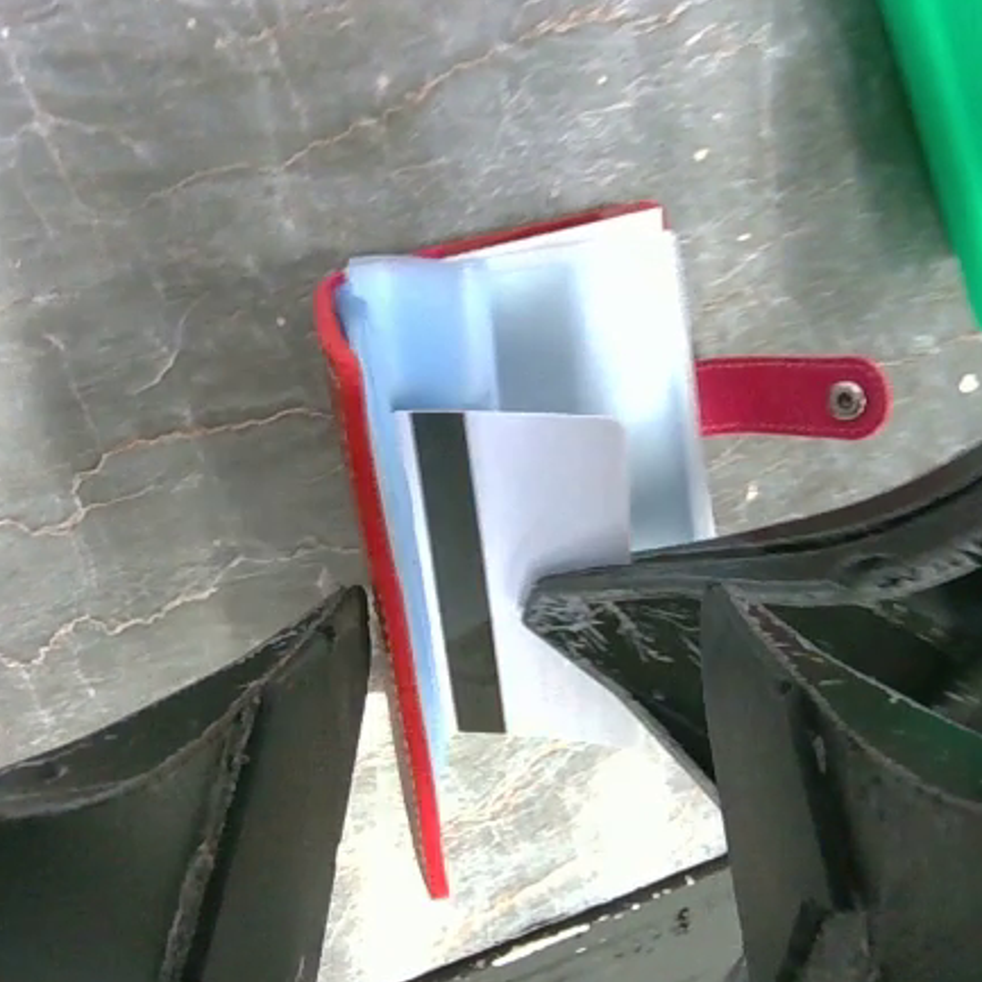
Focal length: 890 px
Tell me the sideways offset of the light blue credit card at (x=565, y=518) relative to the end effector. 0.007 metres right
Report the depth value at the light blue credit card at (x=565, y=518). Around 0.195 metres
